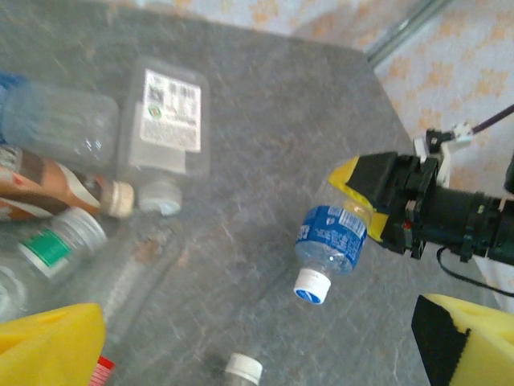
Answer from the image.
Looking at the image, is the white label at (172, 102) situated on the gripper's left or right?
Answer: left
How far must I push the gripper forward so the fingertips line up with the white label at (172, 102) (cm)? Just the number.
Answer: 26.7
